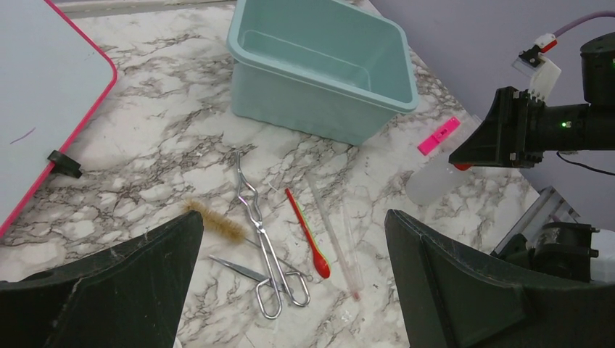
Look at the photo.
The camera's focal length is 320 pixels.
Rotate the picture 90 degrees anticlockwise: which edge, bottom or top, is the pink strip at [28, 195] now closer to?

bottom

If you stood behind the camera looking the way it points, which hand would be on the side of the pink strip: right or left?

left

